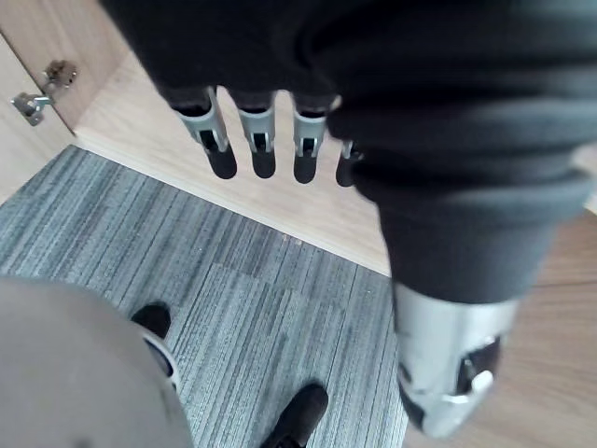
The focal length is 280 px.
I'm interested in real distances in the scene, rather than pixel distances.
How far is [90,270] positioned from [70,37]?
0.350 meters

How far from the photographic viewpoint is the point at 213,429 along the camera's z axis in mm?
500

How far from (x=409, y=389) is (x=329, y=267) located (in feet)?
1.828

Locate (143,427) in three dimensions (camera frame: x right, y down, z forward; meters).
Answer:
(-0.075, 0.091, 0.129)

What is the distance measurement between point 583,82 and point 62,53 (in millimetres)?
538

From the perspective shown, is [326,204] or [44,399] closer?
[44,399]

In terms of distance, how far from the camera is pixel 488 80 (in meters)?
0.041

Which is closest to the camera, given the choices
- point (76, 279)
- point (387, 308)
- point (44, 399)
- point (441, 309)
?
point (441, 309)

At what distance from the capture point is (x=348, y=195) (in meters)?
0.622

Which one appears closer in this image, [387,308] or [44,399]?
[44,399]

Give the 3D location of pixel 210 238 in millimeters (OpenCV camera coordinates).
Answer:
(-191, 14, 566)

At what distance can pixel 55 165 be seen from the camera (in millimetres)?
502

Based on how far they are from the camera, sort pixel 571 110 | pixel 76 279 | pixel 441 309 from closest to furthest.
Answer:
pixel 571 110 < pixel 441 309 < pixel 76 279

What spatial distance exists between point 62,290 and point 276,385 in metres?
0.486

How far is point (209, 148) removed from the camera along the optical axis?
12.5 centimetres

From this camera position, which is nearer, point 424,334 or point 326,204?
point 424,334

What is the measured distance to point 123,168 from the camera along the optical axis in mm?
539

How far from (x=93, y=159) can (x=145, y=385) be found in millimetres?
535

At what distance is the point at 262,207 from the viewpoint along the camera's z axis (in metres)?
0.551

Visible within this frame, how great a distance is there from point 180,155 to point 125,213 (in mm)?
149

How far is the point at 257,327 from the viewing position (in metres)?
0.562

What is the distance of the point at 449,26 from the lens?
0.124 ft

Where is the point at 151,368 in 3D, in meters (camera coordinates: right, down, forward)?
(-0.090, 0.080, 0.164)
